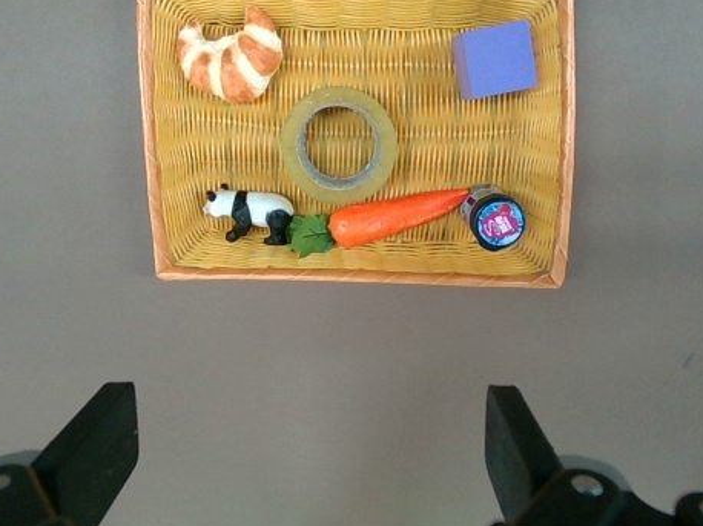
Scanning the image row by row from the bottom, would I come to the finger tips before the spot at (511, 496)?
No.
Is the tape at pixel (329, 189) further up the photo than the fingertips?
Yes.
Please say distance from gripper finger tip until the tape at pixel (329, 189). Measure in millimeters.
Roughly 424 mm.
